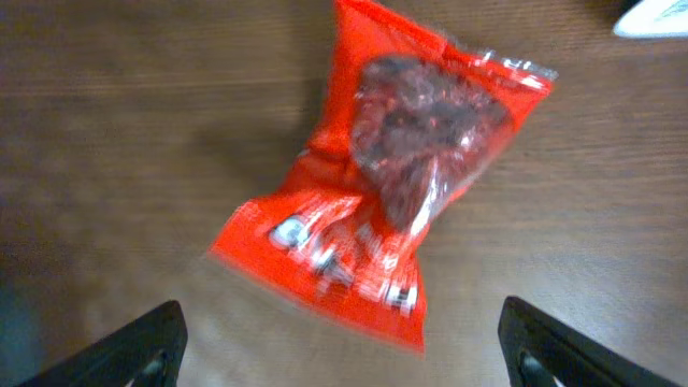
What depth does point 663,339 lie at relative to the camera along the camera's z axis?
0.194 metres

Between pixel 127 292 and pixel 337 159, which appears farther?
pixel 127 292

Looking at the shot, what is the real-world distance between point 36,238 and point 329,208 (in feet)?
0.717

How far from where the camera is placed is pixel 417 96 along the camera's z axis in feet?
0.505

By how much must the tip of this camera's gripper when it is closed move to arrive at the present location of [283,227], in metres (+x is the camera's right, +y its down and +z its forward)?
(-0.029, -0.018, 0.071)

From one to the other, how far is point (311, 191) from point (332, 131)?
3.3 centimetres

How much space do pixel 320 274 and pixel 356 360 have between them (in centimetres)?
8.2

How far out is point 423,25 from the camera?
0.185 metres

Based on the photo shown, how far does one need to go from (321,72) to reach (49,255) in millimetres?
226

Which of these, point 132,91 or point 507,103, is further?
point 132,91

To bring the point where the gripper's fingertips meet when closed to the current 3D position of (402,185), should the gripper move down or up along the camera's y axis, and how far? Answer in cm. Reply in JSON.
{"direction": "up", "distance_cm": 3.8}

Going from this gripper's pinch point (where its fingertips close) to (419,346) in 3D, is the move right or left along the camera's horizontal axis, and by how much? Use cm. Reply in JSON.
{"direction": "right", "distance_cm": 3.8}

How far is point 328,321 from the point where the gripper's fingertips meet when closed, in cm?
13.3

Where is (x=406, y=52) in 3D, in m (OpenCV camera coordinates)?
(0.027, -0.063, 0.154)

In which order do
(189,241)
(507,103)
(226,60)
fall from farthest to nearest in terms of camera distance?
(189,241)
(226,60)
(507,103)

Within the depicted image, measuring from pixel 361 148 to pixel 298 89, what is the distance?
0.201 feet

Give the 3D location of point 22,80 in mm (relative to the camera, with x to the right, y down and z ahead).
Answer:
(-206, -73, 221)

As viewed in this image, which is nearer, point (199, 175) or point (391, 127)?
point (391, 127)

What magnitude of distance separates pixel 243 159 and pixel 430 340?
15.8 cm

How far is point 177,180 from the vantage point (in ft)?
0.714

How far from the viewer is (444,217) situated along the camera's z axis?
0.654ft

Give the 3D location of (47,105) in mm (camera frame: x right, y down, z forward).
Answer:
(-190, -57, 221)

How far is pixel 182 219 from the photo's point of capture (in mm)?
221

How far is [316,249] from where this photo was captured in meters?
0.173

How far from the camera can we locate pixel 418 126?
0.508 feet

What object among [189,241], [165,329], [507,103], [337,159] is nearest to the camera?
[165,329]

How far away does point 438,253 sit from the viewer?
0.666 ft
